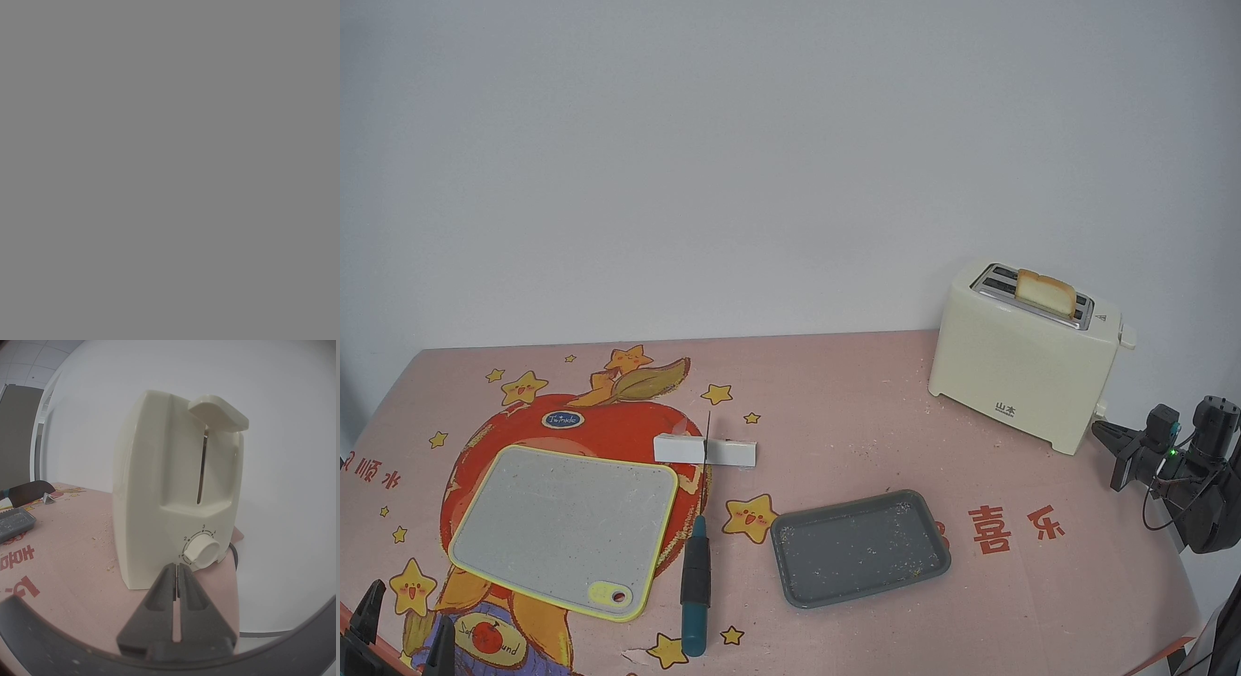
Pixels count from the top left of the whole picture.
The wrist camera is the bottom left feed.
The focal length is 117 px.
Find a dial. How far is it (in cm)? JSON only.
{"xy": [200, 550], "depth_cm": 8.7}
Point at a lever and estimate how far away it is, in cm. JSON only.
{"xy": [218, 413], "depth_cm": 5.9}
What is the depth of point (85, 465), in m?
0.50
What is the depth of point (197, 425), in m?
0.07
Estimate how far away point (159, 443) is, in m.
0.07
